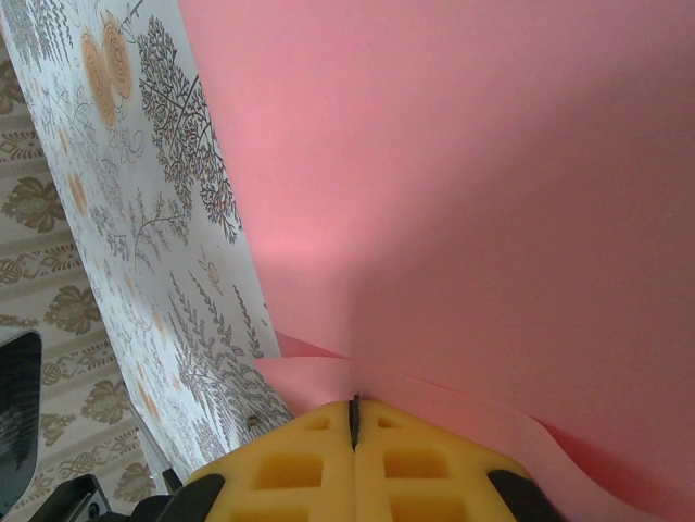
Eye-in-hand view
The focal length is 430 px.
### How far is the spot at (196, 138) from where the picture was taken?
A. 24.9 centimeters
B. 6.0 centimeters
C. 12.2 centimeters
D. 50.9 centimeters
C. 12.2 centimeters

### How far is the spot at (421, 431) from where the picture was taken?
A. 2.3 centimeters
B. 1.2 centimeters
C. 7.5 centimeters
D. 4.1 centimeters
C. 7.5 centimeters

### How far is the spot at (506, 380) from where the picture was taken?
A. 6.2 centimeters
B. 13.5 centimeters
A. 6.2 centimeters

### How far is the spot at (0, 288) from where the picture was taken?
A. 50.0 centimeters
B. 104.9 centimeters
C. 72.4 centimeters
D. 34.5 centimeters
A. 50.0 centimeters

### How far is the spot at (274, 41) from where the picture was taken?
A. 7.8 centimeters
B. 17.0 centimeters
A. 7.8 centimeters

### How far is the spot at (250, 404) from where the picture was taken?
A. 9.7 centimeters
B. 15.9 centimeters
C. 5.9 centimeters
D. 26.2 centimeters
B. 15.9 centimeters

